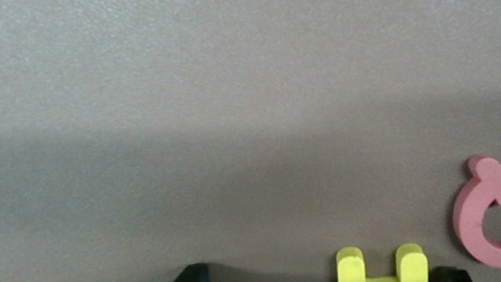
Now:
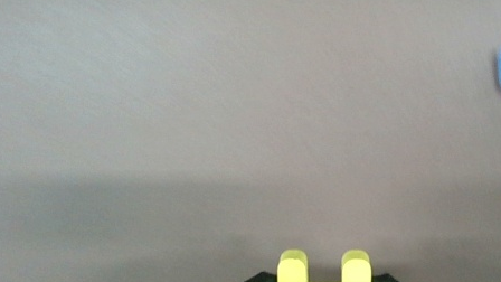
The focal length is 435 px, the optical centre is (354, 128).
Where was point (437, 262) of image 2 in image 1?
[374, 67]
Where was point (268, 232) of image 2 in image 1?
[92, 44]
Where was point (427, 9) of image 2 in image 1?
out of view
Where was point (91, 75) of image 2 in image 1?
out of view
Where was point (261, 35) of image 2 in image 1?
out of view
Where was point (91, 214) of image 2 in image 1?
out of view
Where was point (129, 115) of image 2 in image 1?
out of view
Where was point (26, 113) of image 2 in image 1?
out of view
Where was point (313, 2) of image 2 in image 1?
out of view
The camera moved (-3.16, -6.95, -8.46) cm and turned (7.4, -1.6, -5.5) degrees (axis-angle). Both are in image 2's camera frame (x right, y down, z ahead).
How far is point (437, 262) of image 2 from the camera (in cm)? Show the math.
Match in image 1: (374, 67)
Lens distortion: small
Without the rotation = (374, 67) rotated by (-7.4, 1.6, 5.5) degrees = (389, 126)
Shift in y = 126 - 262 = -136 px
Pixels from centre = 126 - 128 = -2 px
Depth = (focal length * move down - pixels from centre * move ahead) / shift = (435 * (-6.95) - (-2) * (-8.46)) / (-136) = (-3023.25 - 16.92) / (-136) = -3040.17 / (-136) = 22.4 cm
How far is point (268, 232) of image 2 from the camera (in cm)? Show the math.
Match in image 1: (92, 44)
Lens distortion: small
Without the rotation = (92, 44) rotated by (-7.4, 1.6, 5.5) degrees = (119, 79)
Shift in y = 79 - 232 = -153 px
Pixels from centre = 79 - 128 = -49 px
Depth = (focal length * move down - pixels from centre * move ahead) / shift = (435 * (-6.95) - (-49) * (-8.46)) / (-153) = (-3023.25 - 414.54) / (-153) = -3437.79 / (-153) = 22.5 cm
